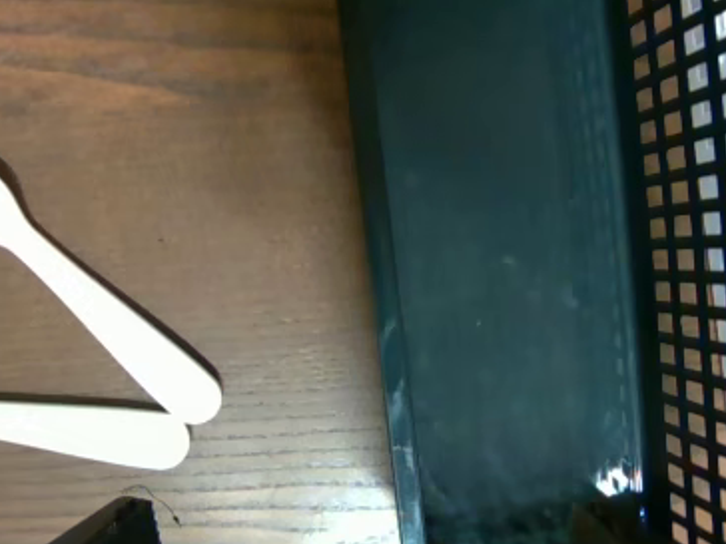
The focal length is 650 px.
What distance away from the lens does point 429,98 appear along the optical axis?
0.262 meters

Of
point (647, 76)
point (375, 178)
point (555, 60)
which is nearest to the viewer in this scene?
point (375, 178)

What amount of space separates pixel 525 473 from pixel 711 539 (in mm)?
71

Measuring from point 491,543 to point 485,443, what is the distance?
44 millimetres

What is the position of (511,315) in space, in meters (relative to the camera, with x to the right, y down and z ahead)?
(0.061, 0.018, 0.267)

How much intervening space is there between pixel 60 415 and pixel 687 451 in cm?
24.5

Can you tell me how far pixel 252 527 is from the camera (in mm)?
264

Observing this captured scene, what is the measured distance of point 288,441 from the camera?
0.264 m

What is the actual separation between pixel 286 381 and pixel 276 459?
33 millimetres

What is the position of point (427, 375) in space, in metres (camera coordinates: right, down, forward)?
(0.027, 0.043, 0.265)

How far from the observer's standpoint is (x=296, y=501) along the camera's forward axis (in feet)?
0.870

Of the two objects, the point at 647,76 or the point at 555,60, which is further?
the point at 555,60

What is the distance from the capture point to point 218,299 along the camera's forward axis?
261 mm

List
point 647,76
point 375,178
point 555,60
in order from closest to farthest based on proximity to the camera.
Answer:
point 375,178
point 647,76
point 555,60

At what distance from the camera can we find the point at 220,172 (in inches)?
10.22

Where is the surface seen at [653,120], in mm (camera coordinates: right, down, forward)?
(110, -57, 248)

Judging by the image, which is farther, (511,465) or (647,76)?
(511,465)

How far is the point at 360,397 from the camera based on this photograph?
10.49 inches

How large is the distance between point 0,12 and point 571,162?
0.232 meters

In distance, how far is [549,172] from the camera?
0.877 ft

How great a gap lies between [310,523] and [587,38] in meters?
0.229

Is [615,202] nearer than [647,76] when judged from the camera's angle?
No

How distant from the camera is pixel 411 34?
261 mm
